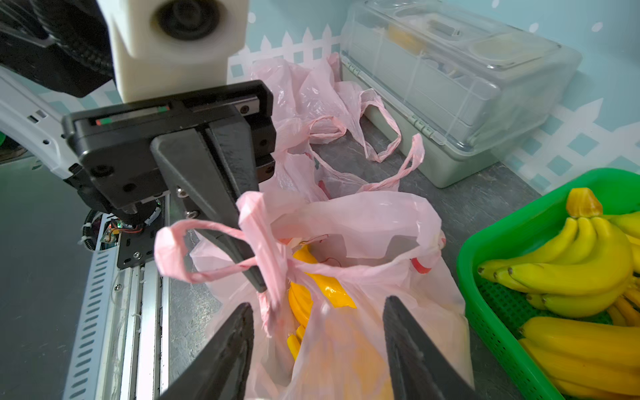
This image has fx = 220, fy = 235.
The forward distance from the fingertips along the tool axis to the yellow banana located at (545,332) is 9.5 cm.
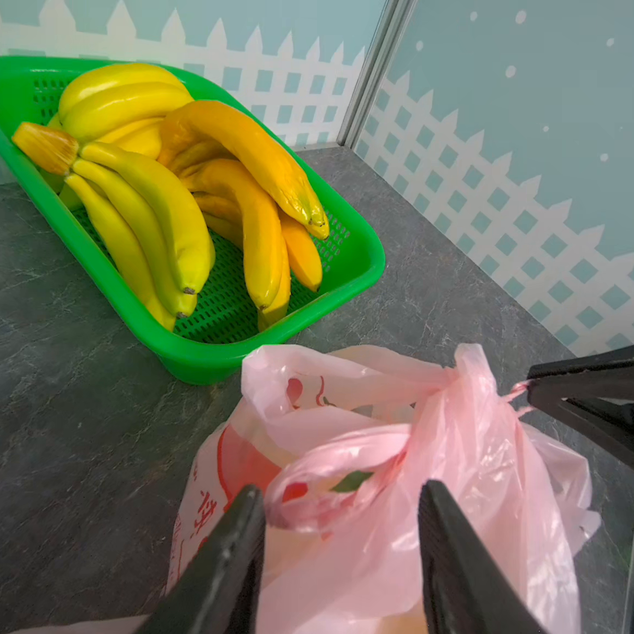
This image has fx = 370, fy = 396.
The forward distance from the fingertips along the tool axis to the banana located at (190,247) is 22.5 cm.
